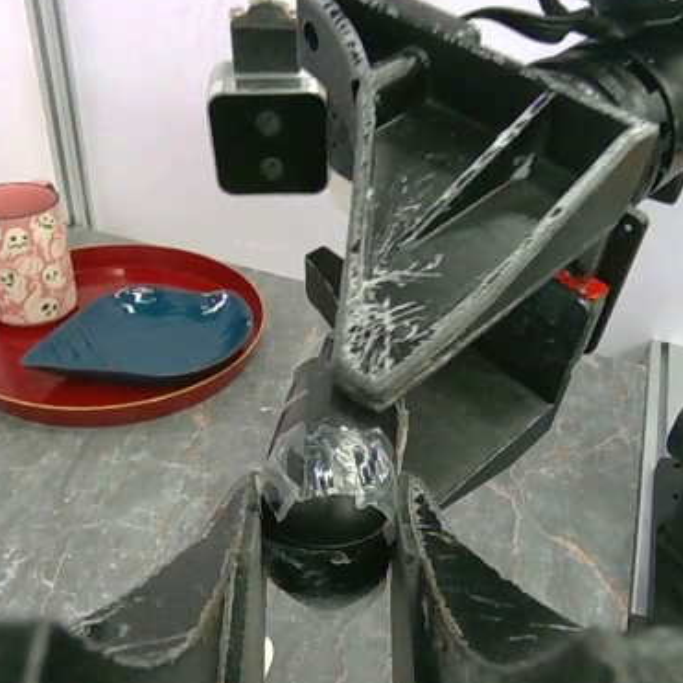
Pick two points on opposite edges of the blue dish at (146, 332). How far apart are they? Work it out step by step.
Actual span: about 17.6 cm
Edges: (55, 328), (247, 338)
Apparent span = sqrt((247 - 55)^2 + (338 - 328)^2) = 192 px
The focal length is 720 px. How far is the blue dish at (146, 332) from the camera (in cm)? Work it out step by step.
Depth = focal length * actual span / apparent span = 720 * 17.6 / 192 = 66.0 cm
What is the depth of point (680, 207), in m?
0.696
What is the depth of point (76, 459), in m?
0.578
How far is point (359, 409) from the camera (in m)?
0.132
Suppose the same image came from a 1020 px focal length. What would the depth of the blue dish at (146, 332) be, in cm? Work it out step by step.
Depth = focal length * actual span / apparent span = 1020 * 17.6 / 192 = 93.5 cm
